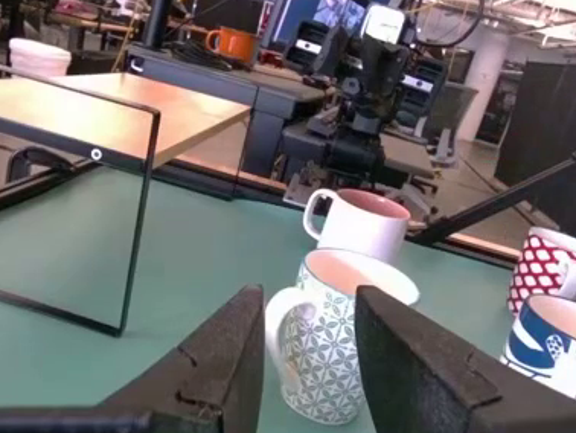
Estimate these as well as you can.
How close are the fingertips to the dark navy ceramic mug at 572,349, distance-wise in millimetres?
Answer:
310 millimeters
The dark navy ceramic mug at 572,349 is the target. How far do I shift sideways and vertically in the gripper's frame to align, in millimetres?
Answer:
right by 199 millimeters, down by 143 millimeters
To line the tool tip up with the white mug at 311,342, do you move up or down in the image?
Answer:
down
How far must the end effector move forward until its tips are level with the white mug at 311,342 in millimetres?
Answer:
186 millimeters
